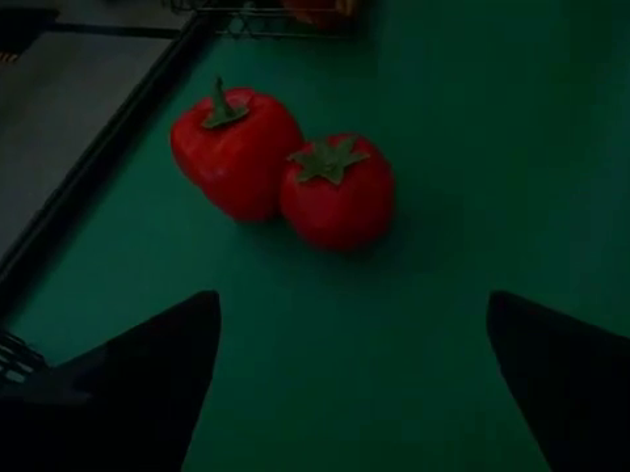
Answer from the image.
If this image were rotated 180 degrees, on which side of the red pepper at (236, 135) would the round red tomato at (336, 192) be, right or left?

Left

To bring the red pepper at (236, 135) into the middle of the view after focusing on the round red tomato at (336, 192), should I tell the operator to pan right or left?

Left

